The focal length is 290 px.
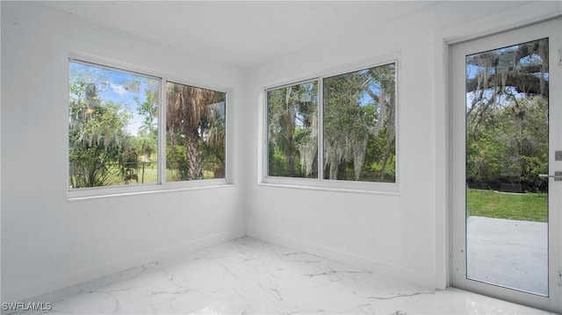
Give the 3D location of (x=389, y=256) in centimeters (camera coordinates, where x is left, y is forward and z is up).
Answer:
(-106, 280, -97)

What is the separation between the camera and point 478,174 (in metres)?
2.42

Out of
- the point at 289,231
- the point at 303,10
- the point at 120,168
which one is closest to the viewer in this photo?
the point at 303,10

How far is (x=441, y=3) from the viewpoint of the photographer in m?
2.45

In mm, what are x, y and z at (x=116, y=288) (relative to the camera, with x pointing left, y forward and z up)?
(1460, 2543, -1160)

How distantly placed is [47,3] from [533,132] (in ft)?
13.4

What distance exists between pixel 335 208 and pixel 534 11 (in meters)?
2.34

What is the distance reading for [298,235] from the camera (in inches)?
141

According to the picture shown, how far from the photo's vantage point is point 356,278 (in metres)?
2.74

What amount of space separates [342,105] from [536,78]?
5.52 ft

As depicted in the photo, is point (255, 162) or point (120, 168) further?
point (255, 162)

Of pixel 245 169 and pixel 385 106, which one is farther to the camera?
pixel 245 169

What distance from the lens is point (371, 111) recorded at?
122 inches

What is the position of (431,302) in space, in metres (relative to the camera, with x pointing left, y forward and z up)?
(-1.19, 2.27, -1.15)

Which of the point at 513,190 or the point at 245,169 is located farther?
the point at 245,169

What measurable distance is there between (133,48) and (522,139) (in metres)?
3.70

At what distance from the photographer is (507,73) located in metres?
2.31

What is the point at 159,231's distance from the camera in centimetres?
327

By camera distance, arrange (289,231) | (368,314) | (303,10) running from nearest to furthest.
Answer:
(368,314) < (303,10) < (289,231)

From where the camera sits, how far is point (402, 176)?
2732 millimetres

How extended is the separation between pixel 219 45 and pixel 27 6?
168cm

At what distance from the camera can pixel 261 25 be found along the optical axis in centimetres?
286

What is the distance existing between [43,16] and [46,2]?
0.13 metres
